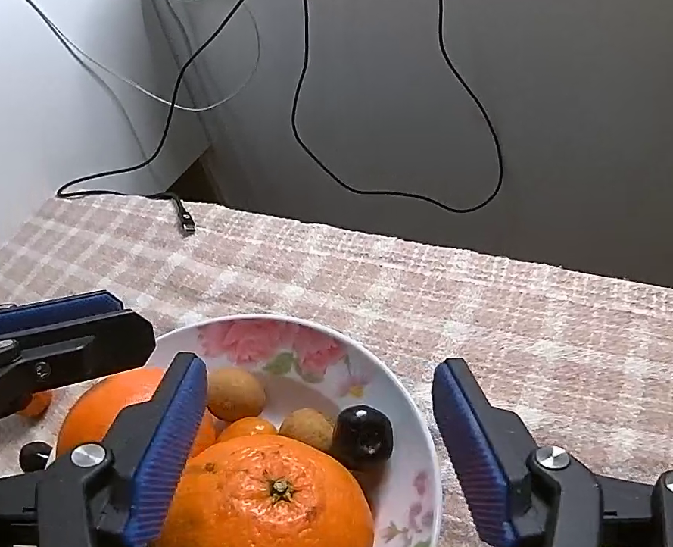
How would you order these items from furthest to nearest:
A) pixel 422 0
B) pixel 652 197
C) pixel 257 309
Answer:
pixel 652 197 → pixel 422 0 → pixel 257 309

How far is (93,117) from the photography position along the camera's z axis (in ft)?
1.64

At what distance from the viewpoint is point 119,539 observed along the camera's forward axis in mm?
60

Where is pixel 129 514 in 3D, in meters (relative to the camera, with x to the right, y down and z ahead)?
(-0.034, 0.041, 0.065)

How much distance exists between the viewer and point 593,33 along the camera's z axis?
1.141ft

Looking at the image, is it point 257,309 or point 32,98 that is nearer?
point 257,309

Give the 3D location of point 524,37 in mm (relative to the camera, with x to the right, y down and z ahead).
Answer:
(185, -224, 384)

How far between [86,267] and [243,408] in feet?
0.72

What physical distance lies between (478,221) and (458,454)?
1.715ft

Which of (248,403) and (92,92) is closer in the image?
(248,403)

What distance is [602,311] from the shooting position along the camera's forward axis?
0.22 meters

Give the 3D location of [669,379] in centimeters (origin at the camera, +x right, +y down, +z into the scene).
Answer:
(16.2, 5.3, 18.1)

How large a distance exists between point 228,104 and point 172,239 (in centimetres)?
34.5

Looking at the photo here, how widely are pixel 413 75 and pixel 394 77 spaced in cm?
2.3

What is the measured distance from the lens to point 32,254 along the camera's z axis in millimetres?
372

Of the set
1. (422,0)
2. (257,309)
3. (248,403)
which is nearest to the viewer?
(248,403)

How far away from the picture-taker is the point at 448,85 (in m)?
0.46

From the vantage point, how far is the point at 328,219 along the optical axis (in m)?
0.70

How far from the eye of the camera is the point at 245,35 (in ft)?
1.67

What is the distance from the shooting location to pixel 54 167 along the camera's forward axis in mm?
467

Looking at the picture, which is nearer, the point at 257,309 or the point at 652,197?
the point at 257,309

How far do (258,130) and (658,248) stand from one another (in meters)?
0.56

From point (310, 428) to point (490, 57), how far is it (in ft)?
1.31
